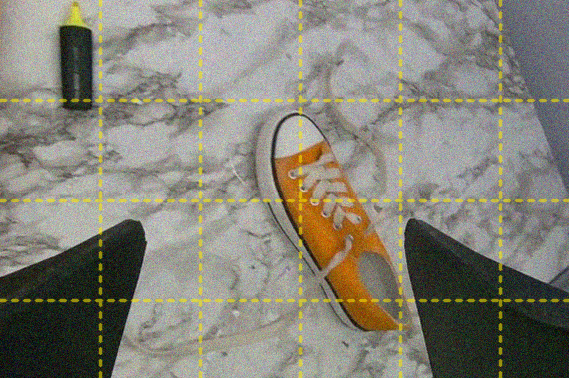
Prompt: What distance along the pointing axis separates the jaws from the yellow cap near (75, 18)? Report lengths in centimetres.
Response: 27.7 cm

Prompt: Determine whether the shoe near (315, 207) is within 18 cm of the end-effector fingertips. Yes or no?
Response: No

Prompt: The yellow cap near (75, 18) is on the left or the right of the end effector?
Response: Left

